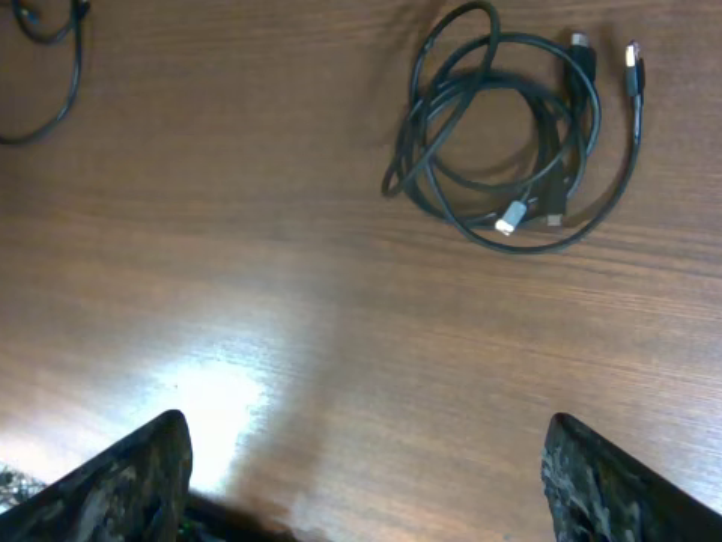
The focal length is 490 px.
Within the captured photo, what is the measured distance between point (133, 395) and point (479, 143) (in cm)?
48.8

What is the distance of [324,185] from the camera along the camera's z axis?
437mm

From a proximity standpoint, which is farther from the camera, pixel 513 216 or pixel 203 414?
pixel 203 414

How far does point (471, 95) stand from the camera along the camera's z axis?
343 millimetres

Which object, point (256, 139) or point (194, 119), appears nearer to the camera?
point (256, 139)

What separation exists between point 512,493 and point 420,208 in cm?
24.6

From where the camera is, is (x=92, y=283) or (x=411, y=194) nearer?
(x=411, y=194)

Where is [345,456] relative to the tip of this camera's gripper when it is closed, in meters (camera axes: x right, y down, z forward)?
(-0.016, 0.143, 0.372)

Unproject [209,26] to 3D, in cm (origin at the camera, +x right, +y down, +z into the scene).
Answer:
(-14.6, -23.7, 47.0)

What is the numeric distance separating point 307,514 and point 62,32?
0.600m

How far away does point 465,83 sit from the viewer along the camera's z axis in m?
0.370

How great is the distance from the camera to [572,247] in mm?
356

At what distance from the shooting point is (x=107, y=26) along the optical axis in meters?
0.528

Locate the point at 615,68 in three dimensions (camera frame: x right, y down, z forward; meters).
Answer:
(0.174, -0.138, 0.328)

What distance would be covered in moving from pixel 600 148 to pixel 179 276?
0.420 metres

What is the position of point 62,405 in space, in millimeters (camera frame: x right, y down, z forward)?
(-398, 179, 651)

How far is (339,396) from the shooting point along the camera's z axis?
46.0 centimetres

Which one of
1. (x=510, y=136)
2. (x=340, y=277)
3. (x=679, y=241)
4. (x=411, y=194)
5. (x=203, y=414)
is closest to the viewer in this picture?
(x=679, y=241)

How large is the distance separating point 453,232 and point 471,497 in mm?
227

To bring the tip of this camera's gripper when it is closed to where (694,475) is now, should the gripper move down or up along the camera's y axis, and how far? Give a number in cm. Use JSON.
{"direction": "down", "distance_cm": 11.0}

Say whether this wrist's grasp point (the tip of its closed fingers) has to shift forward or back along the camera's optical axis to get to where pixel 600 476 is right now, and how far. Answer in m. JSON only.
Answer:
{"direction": "back", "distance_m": 0.022}

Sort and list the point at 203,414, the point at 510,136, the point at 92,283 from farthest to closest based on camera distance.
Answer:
the point at 92,283
the point at 203,414
the point at 510,136

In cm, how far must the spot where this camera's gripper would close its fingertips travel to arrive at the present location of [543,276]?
30.6

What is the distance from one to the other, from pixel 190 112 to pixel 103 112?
13.0 cm

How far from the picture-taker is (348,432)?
46.2 centimetres

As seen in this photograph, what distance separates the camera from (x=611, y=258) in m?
0.345

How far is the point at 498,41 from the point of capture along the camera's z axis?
0.358m
